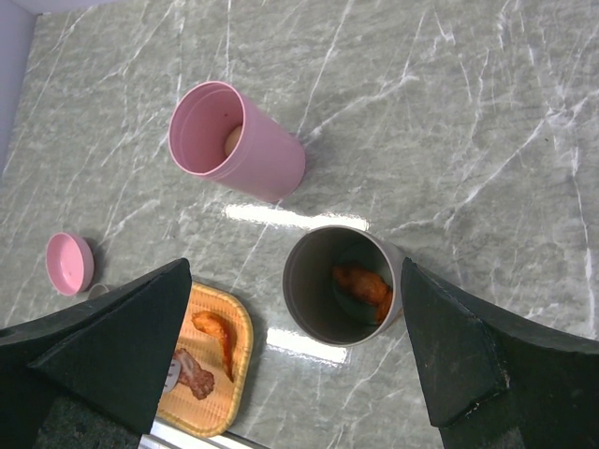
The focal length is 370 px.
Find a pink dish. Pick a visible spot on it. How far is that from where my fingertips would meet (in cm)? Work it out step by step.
Where the fingertips would meet: at (293, 268), depth ≈ 14.9 cm
Pink dish: at (68, 262), depth ≈ 67.0 cm
Forward = object depth - fingertip depth = 67.0 - 14.9 = 52.1 cm
Right of the fingertips ≈ -43.1 cm
Down from the fingertips ≈ 5.5 cm
Distance = √(forward² + right² + down²) = √(52.1² + (-43.1)² + 5.5²) = 67.8 cm
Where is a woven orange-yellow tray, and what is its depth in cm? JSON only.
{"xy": [229, 309], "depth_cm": 51.2}
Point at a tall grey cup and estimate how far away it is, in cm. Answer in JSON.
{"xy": [342, 285], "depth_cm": 45.3}
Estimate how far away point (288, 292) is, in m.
0.34
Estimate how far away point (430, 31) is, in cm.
47.6
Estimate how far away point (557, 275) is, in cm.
38.8
